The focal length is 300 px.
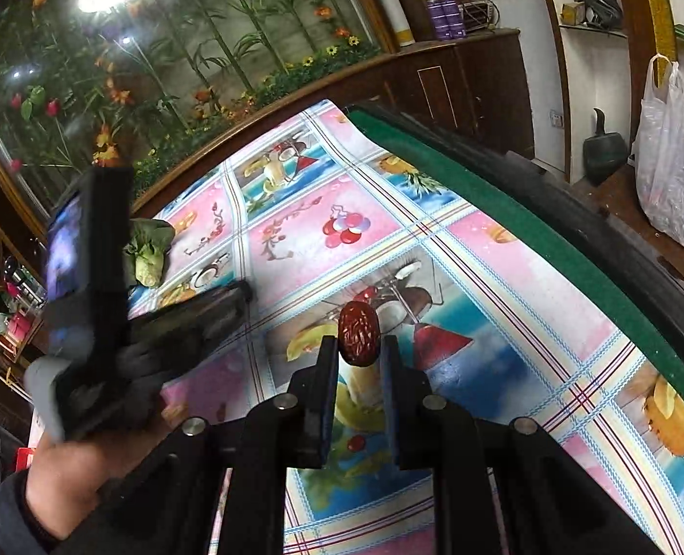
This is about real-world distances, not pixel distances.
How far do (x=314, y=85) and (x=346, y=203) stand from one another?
3.087ft

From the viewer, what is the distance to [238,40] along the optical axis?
818mm

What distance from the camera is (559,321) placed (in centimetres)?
11.6

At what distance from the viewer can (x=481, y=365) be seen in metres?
0.122

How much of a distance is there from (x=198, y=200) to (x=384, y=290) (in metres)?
0.325

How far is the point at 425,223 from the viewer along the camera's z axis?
0.199 meters

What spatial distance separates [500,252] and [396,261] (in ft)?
0.212

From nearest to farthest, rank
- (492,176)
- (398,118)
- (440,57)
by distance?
(492,176), (398,118), (440,57)

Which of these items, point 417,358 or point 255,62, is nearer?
point 417,358

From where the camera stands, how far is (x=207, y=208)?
1.213ft

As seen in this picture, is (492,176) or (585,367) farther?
(492,176)

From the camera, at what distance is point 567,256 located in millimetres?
134

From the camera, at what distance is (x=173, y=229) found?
0.343 metres

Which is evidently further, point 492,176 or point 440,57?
point 440,57

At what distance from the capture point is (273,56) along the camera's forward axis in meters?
0.901

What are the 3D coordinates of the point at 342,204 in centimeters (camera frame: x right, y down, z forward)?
(0.0, -6.3, 25.7)

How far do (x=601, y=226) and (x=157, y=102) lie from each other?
1298mm

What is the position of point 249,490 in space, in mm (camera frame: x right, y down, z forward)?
(-19, 43, 47)

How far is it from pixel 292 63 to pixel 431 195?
42.45 inches

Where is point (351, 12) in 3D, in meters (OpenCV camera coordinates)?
(0.019, -1.035, 0.832)

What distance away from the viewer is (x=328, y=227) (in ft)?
0.798

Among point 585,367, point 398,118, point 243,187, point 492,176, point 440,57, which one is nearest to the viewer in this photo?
point 585,367

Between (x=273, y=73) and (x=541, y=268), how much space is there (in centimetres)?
117.6
